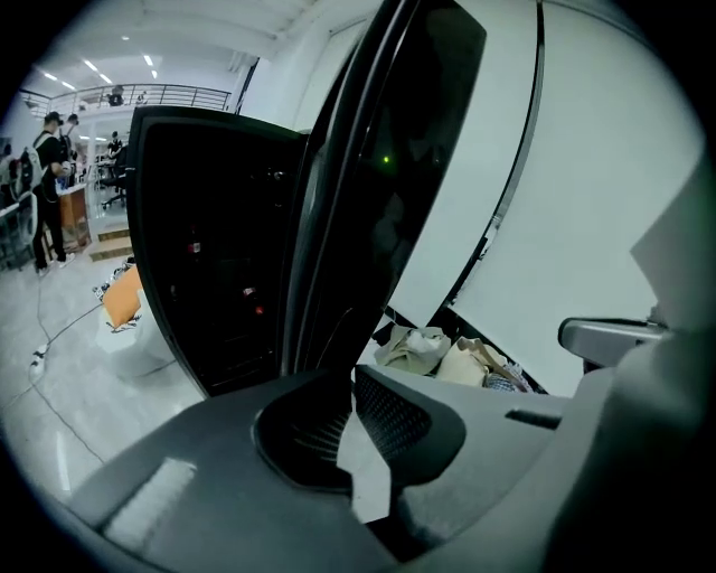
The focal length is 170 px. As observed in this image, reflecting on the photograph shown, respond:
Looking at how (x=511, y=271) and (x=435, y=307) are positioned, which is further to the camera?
(x=435, y=307)

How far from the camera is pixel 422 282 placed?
0.730m

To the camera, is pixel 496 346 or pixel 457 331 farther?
pixel 457 331

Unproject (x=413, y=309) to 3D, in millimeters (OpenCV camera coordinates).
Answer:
(284, 133, 780)

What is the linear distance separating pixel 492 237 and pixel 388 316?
2.116 feet

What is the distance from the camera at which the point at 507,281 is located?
0.523 metres

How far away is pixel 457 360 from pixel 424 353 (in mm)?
125

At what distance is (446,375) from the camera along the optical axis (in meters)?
0.529

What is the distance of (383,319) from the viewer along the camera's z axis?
0.922 meters

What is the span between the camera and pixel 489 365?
47.1 centimetres

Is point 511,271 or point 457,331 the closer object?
point 511,271

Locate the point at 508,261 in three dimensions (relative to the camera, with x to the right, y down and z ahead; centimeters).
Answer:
(58.8, -7.8, 51.1)

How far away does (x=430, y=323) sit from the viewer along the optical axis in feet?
2.465

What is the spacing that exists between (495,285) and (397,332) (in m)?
0.441

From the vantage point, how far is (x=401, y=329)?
0.667m

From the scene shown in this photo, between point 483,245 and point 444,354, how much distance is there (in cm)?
46.8

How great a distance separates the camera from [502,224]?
0.505 meters
